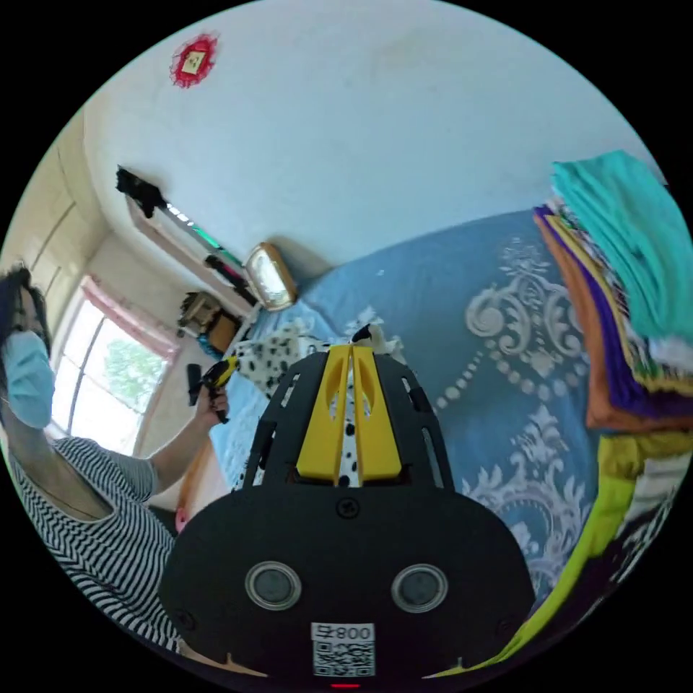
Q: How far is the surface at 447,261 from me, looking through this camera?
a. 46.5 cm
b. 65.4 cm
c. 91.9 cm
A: a. 46.5 cm
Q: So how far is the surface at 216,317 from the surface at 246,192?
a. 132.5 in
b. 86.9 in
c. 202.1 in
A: b. 86.9 in
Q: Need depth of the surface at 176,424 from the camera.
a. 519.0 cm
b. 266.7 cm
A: b. 266.7 cm
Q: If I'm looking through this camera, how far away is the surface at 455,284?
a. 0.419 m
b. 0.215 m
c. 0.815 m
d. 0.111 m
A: a. 0.419 m
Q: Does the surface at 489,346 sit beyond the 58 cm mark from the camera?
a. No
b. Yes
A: a. No
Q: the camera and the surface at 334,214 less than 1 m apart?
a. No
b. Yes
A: b. Yes
